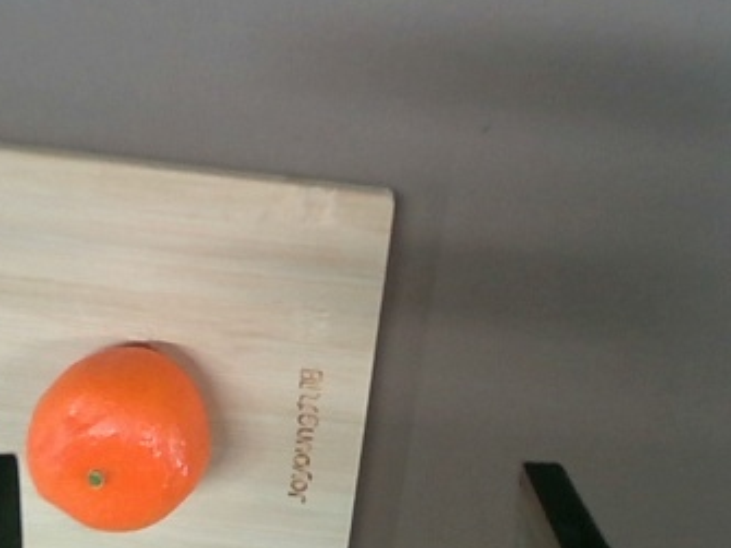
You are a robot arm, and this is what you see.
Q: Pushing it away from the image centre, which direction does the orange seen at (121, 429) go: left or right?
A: left
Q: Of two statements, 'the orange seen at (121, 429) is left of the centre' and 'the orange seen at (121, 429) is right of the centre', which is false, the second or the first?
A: the second
